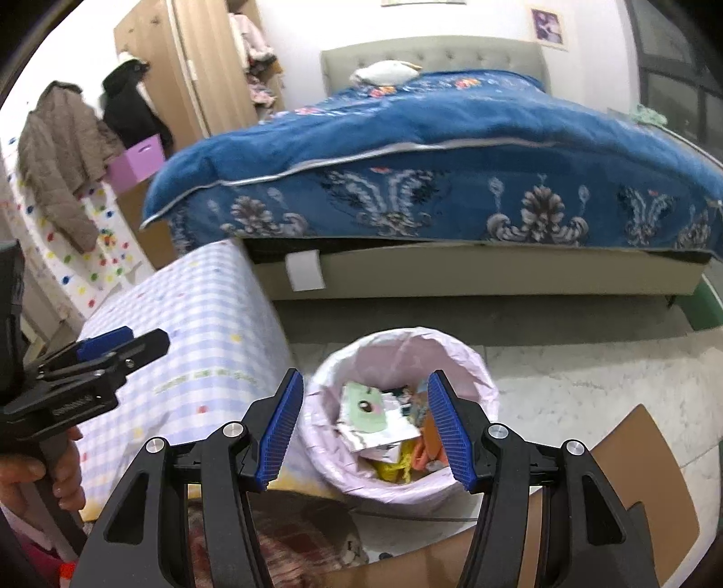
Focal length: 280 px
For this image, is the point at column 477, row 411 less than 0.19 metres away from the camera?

Yes.

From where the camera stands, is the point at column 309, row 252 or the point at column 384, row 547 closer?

The point at column 384, row 547.

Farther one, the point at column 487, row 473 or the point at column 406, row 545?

The point at column 406, row 545.

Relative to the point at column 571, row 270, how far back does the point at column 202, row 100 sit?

0.536 metres.

